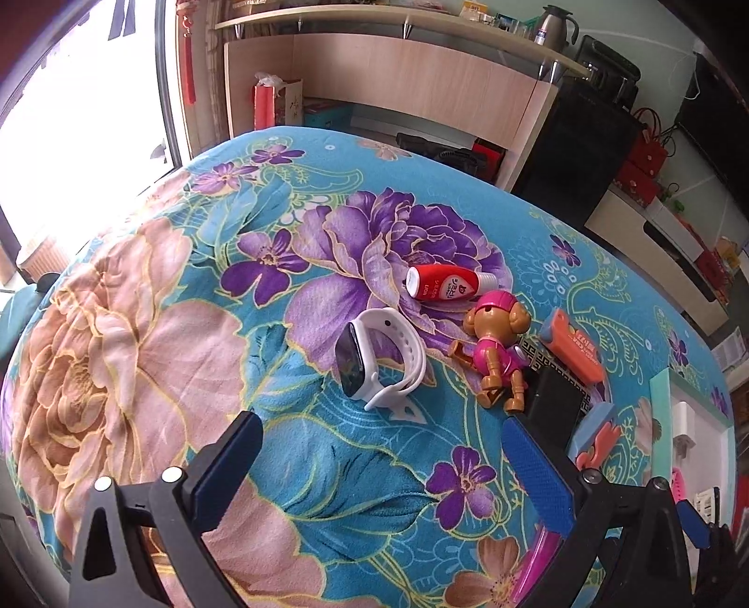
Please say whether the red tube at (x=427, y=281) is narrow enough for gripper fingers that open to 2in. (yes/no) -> yes
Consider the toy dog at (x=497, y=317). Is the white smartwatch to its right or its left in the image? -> left
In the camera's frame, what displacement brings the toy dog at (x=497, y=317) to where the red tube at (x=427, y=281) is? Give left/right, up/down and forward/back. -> 1.7in left / 1.0in up / 0.8in forward
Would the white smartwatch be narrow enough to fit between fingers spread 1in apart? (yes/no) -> no
